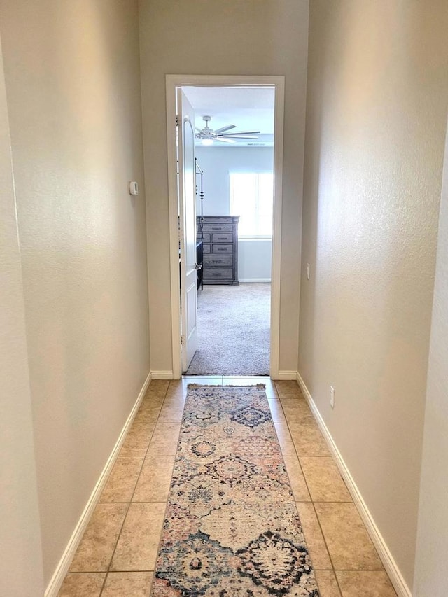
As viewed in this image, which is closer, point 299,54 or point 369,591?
point 369,591

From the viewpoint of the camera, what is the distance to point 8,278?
869mm

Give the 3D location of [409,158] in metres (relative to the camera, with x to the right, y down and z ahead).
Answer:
(0.63, -0.48, 1.39)

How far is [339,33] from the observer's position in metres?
2.23

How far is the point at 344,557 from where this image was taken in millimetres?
1620

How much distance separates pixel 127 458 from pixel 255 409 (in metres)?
0.98

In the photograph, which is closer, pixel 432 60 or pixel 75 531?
pixel 432 60

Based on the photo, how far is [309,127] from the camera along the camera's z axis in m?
2.97

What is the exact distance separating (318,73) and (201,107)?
2.83m

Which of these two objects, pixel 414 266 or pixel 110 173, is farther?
pixel 110 173

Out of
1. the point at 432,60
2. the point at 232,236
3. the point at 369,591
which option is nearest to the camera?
the point at 432,60

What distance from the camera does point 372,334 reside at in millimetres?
1732

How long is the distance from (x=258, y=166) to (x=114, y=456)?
280 inches

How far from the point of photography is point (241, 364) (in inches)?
150

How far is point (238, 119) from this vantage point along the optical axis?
6082 millimetres

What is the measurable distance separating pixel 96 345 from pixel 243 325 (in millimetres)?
3369

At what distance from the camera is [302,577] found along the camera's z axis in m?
1.53

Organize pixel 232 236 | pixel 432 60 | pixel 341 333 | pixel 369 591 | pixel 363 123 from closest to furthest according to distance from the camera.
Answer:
pixel 432 60 → pixel 369 591 → pixel 363 123 → pixel 341 333 → pixel 232 236

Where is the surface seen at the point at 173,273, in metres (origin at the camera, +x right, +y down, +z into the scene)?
(-0.41, -0.20, 3.34)

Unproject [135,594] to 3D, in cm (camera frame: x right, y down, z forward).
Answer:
(-31, 105, 146)

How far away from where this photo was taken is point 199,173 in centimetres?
788

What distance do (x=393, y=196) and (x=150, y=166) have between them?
2.15 meters

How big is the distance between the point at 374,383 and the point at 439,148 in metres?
0.95
